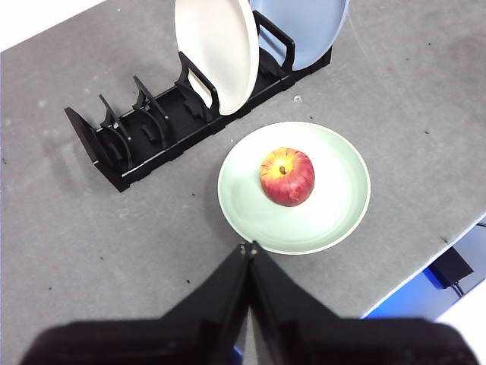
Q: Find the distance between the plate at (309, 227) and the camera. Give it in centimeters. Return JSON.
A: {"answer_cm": 44.5}
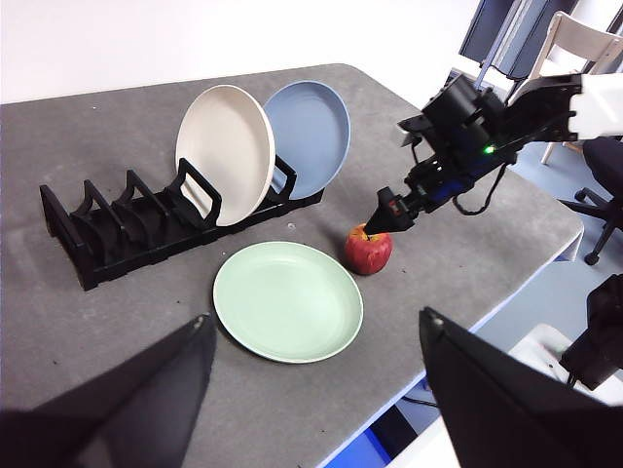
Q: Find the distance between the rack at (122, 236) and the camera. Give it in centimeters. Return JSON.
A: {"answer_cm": 58.3}
